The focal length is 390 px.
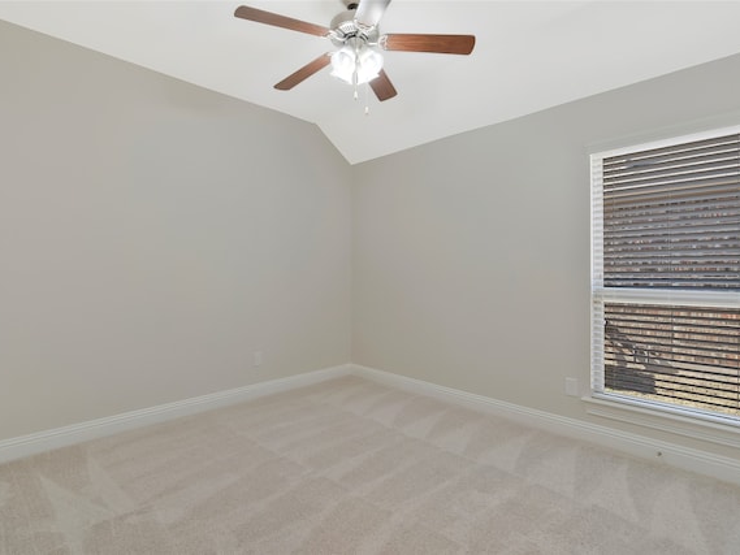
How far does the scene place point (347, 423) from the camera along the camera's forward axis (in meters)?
2.94

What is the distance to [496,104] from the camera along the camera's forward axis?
2.96m

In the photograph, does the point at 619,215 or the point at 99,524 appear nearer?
the point at 99,524

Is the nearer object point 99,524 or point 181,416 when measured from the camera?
point 99,524

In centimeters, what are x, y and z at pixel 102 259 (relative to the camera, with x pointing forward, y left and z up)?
(265, 184, 13)

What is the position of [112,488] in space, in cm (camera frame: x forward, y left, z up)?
(204, 136, -111)

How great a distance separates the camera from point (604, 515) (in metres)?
1.87

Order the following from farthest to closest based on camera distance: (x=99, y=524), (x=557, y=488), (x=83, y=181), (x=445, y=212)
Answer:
(x=445, y=212), (x=83, y=181), (x=557, y=488), (x=99, y=524)

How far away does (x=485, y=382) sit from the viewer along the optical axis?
317cm

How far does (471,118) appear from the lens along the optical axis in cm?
316

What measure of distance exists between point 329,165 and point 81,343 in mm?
2665

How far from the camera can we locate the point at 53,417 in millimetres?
2467

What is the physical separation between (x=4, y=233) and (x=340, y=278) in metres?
2.68

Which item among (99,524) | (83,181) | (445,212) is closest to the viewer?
(99,524)

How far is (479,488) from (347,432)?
1.01m

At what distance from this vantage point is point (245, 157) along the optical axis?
11.1 ft

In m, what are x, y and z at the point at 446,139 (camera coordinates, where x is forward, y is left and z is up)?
(3.41, -0.66, 1.20)

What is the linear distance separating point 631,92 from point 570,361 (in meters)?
1.77

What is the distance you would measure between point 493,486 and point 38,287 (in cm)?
295

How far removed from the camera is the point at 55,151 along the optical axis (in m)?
2.46

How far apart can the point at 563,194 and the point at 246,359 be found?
2.85m

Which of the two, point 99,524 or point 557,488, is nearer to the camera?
point 99,524

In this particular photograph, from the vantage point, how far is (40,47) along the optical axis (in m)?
2.40
